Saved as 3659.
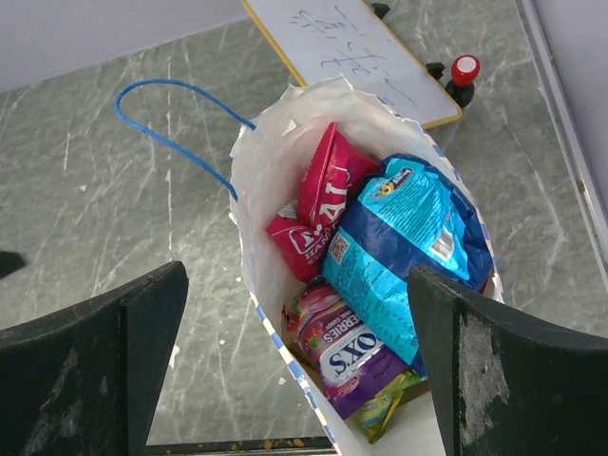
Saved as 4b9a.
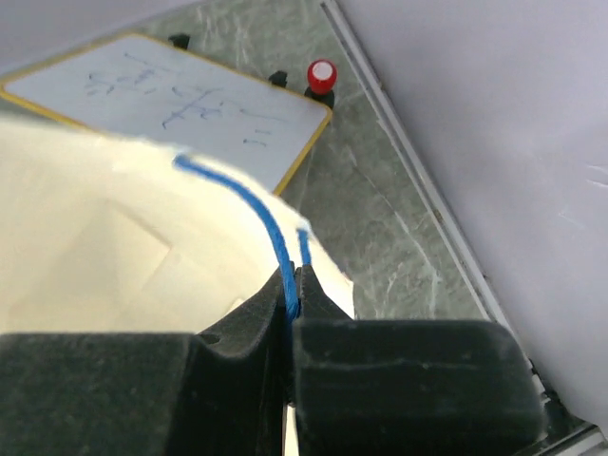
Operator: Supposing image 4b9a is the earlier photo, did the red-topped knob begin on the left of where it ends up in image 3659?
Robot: yes
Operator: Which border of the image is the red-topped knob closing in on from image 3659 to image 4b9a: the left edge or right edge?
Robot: left edge
